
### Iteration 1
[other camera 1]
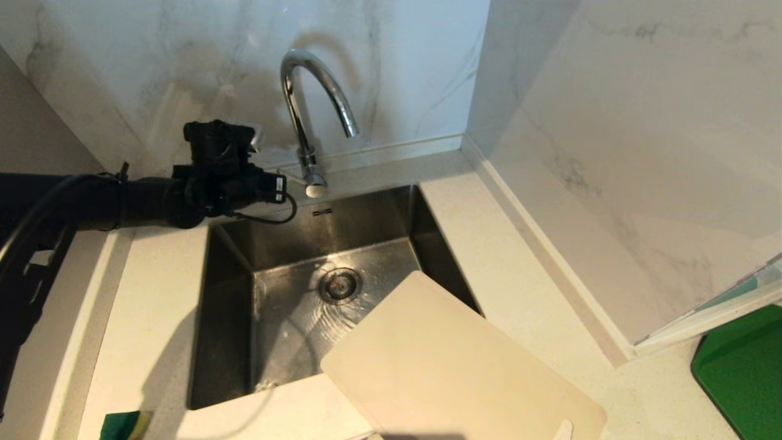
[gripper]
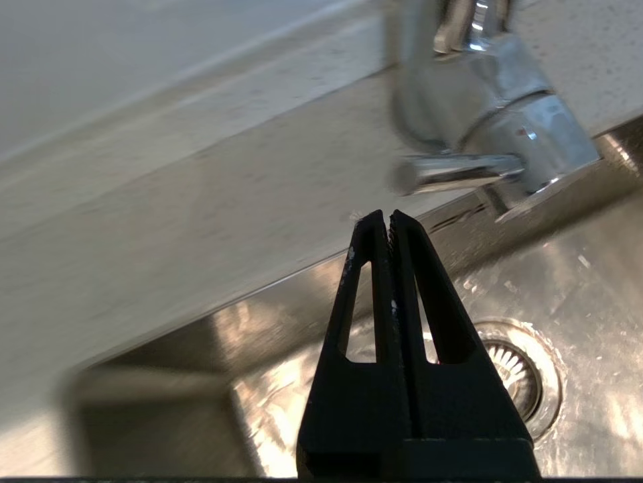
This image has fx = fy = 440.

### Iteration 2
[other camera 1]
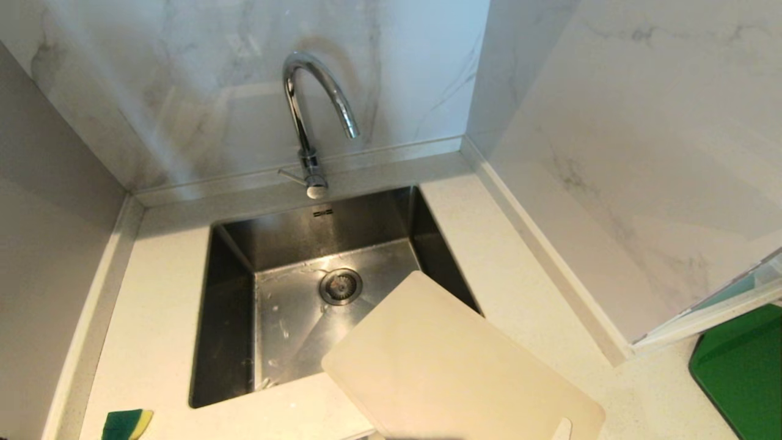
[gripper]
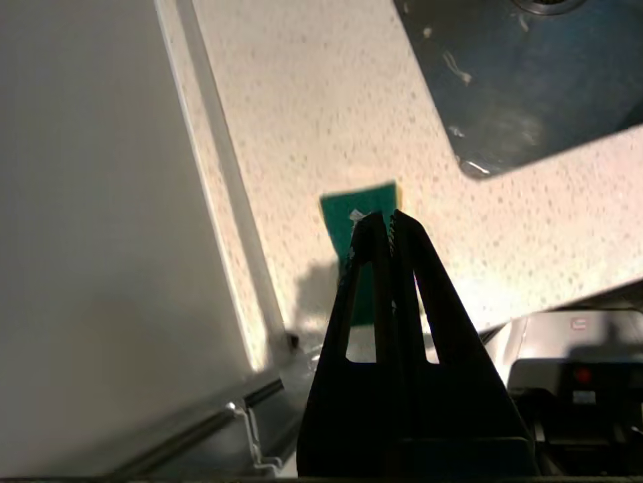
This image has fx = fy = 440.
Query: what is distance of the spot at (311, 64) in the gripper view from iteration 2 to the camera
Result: It's 34.7 cm away.
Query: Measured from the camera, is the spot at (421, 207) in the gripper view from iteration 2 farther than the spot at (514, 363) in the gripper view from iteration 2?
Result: no
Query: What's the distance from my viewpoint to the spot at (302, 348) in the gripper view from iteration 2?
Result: Somewhere near 31.0 cm.
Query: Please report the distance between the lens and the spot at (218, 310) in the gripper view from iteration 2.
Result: The spot at (218, 310) in the gripper view from iteration 2 sits about 25.1 cm away.
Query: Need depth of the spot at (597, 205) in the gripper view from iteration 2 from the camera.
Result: I'd say 28.6 cm.
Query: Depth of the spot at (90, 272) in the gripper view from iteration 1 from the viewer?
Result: Somewhere near 29.3 cm.
